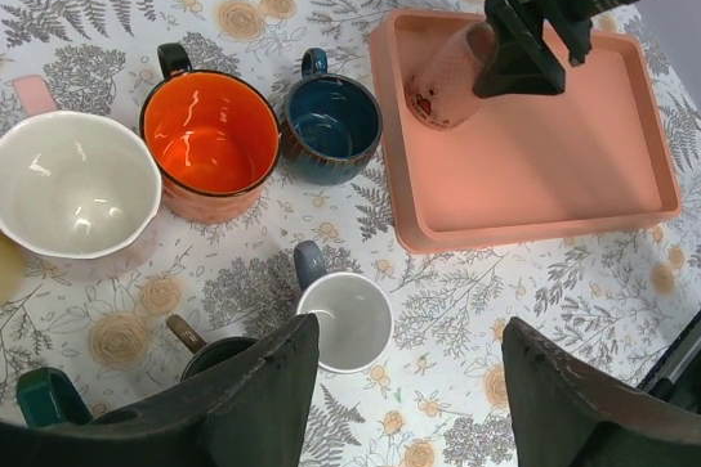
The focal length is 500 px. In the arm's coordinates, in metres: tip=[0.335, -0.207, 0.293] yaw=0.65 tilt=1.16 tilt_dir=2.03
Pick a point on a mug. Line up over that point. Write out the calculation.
Mug: pixel (333, 122)
Spot straight below the gripper: (268, 368)
Error right in the picture: about 0.035 m
Error up in the picture: about 0.215 m
Picture right, in the arm's axes = (cos(yaw), sin(yaw)) = (cos(0.65), sin(0.65)) = (0.796, 0.605)
Picture up, in the arm's axes = (-sin(yaw), cos(yaw)) = (-0.605, 0.796)
Move = error right * picture right + error up * picture up = 0.035 * (0.796, 0.605) + 0.215 * (-0.605, 0.796) = (-0.102, 0.192) m
Goal = tip + move = (0.335, -0.207) + (-0.102, 0.192) = (0.233, -0.015) m
Distance to move = sqrt((-0.102)^2 + 0.192^2) = 0.217 m
Already lined up (within 0.02 m)? 0.217 >= 0.02, so no
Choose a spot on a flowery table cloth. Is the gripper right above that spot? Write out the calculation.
Flowery table cloth: pixel (407, 463)
Spot straight below the gripper: (268, 368)
Error right in the picture: about 0.123 m
Error up in the picture: about -0.076 m
Picture right, in the arm's axes = (cos(yaw), sin(yaw)) = (cos(0.65), sin(0.65)) = (0.796, 0.605)
Picture up, in the arm's axes = (-sin(yaw), cos(yaw)) = (-0.605, 0.796)
Move = error right * picture right + error up * picture up = 0.123 * (0.796, 0.605) + (-0.076) * (-0.605, 0.796) = (0.144, 0.014) m
Goal = tip + move = (0.335, -0.207) + (0.144, 0.014) = (0.479, -0.193) m
Distance to move = sqrt(0.144^2 + 0.014^2) = 0.145 m
Lined up (within 0.02 m)? 0.145 >= 0.02, so no
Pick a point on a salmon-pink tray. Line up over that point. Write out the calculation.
Salmon-pink tray: pixel (536, 167)
Spot straight below the gripper: (268, 368)
Error right in the picture: about 0.253 m
Error up in the picture: about 0.214 m
Picture right, in the arm's axes = (cos(yaw), sin(yaw)) = (cos(0.65), sin(0.65)) = (0.796, 0.605)
Picture up, in the arm's axes = (-sin(yaw), cos(yaw)) = (-0.605, 0.796)
Move = error right * picture right + error up * picture up = 0.253 * (0.796, 0.605) + 0.214 * (-0.605, 0.796) = (0.072, 0.323) m
Goal = tip + move = (0.335, -0.207) + (0.072, 0.323) = (0.407, 0.116) m
Distance to move = sqrt(0.072^2 + 0.323^2) = 0.331 m
Already lined up (within 0.02 m)? 0.331 >= 0.02, so no
